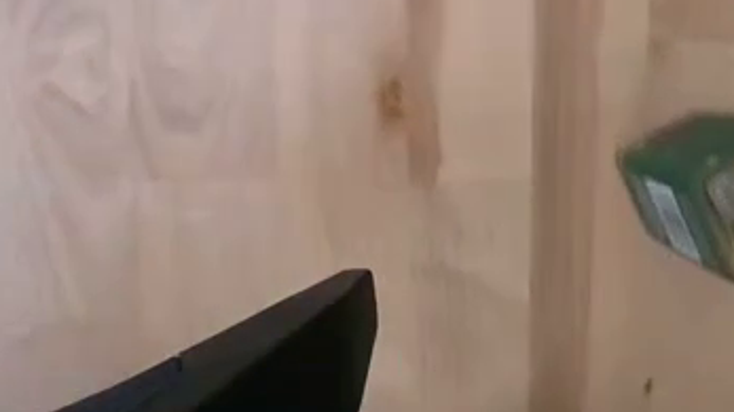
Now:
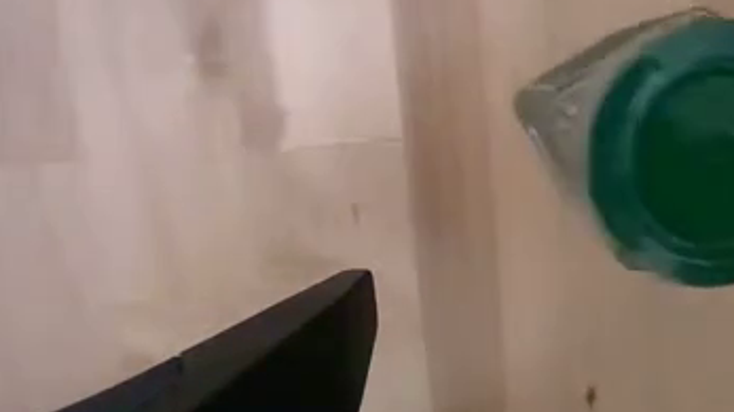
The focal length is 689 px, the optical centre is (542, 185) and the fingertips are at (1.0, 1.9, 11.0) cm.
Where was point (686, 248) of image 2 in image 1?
out of view
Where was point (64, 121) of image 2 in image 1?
[268, 148]
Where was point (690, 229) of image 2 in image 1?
out of view
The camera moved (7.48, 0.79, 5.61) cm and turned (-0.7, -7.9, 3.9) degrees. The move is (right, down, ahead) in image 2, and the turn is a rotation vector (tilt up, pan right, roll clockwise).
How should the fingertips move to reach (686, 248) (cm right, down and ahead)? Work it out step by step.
Same point in image 1: out of view, so can't triangulate
Estimated depth ~ 11.3 cm
Right of the camera = (x - centre x) * depth / focal length = (686 - 542) * 11.3 / 689 = 2.4 cm
Down from the camera = (y - centre y) * depth / focal length = (248 - 185) * 11.3 / 689 = 1.0 cm
From the fingertips = (right, down, depth) - fingertips = (2.4, 1.0, 11.3) - (1.0, 1.9, 11.0) = (1.4, -0.9, 0.3) cm
If I closed now, would that point be between the fingertips? maybe
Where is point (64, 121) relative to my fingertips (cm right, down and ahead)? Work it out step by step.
Same point in image 1: (268, 148)
Lens distortion: small
With the camera's turn undone = (268, 148) rotated by (0.7, 7.9, -3.9) degrees = (371, 156)
Shift in x = 371 - 64 = 307 px
Pixels from centre = 371 - 542 = -171 px
Depth = (focal length * move right - pixels from centre * move ahead) / shift = (689 * 7.48 - (-171) * 5.61) / 307 = (5153.72 - (-959.31)) / 307 = 6113.03 / 307 = 19.9 cm
Right of the camera ~ -14.0 cm
Down from the camera ~ -1.9 cm
From the fingertips = (right, down, depth) - fingertips = (-14.0, -1.9, 19.9) - (1.0, 1.9, 11.0) = (-15.0, -3.8, 8.9) cm
If I closed now, would that point be between the fingertips? no
